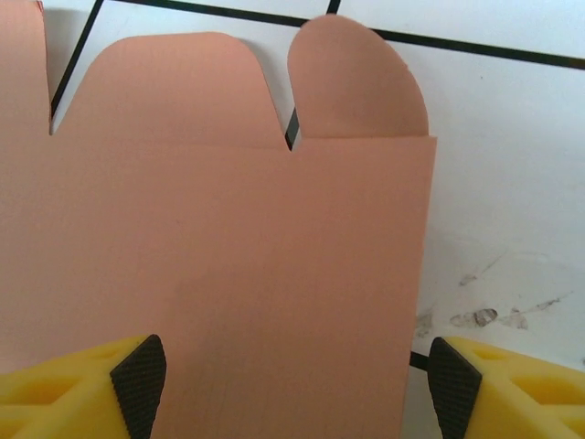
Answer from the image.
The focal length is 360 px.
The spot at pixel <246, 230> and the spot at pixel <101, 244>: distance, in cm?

5.4 cm

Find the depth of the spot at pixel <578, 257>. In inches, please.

3.9 in

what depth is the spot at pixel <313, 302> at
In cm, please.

10.1 cm

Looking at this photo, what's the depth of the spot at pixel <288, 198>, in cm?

11.2 cm

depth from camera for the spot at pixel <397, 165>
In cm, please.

10.3 cm

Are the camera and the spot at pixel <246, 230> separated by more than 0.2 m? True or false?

false

